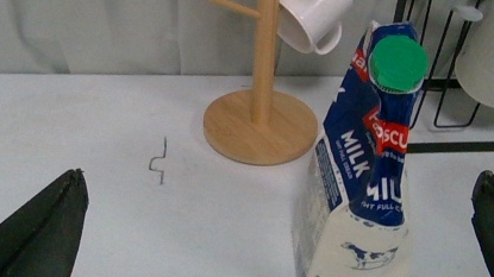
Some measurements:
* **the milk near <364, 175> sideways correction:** 2.8 inches right
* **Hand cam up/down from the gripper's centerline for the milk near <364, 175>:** Down
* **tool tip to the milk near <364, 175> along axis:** 5.3 inches
